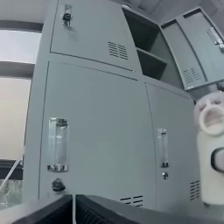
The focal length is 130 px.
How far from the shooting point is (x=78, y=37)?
0.364 meters

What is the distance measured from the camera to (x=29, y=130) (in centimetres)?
21.2

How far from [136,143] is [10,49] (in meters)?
1.397

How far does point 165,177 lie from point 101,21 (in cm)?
55.0

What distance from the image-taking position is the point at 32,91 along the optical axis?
0.794 ft

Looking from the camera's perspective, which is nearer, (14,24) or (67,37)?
(67,37)

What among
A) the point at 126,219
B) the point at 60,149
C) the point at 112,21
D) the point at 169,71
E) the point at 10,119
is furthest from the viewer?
the point at 10,119

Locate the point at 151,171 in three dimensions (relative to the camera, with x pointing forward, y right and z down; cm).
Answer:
(32.8, 10.8, 15.0)

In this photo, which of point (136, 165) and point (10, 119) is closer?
point (136, 165)

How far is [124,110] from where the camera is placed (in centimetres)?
34.5

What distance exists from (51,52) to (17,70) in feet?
2.902

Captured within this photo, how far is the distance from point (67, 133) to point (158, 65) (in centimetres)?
61.4

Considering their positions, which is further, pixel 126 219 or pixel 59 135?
pixel 59 135

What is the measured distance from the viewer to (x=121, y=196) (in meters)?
0.264

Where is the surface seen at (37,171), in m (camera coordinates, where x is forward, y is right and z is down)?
(0.195, -0.131, 0.109)

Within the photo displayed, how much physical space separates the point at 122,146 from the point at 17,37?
1.522 meters

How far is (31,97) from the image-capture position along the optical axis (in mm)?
237

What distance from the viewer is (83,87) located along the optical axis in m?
0.307

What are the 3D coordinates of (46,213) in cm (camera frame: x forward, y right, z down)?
(5.7, -3.5, 6.0)

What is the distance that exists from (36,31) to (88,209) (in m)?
1.671

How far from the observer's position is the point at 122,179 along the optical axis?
27.9 cm

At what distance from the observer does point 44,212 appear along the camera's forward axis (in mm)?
57

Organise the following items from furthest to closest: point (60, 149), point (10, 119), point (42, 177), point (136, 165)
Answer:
point (10, 119) > point (136, 165) > point (60, 149) > point (42, 177)
